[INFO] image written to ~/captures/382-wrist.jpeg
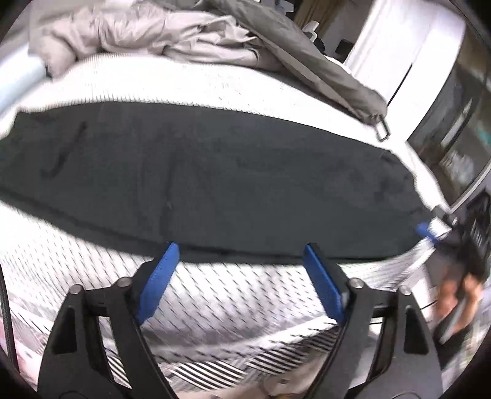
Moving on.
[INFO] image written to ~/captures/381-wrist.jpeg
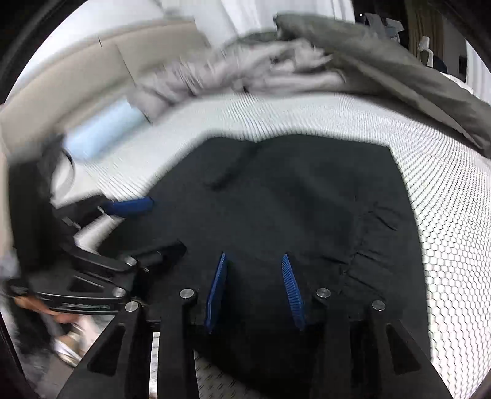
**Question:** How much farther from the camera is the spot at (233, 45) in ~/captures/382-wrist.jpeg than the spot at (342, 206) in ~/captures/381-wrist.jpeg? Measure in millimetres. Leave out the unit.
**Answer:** 384

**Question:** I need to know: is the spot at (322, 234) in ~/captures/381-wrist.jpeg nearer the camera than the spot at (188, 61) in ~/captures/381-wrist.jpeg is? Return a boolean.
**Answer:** True

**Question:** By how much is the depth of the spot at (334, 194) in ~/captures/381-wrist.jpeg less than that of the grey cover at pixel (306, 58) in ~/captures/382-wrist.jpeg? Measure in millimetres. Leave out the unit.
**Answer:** 346

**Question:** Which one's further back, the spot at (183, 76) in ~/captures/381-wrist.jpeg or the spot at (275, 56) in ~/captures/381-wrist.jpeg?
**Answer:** spot at (183, 76) in ~/captures/381-wrist.jpeg

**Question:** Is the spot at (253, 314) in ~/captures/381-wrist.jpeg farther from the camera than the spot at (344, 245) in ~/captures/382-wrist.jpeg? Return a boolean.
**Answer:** False

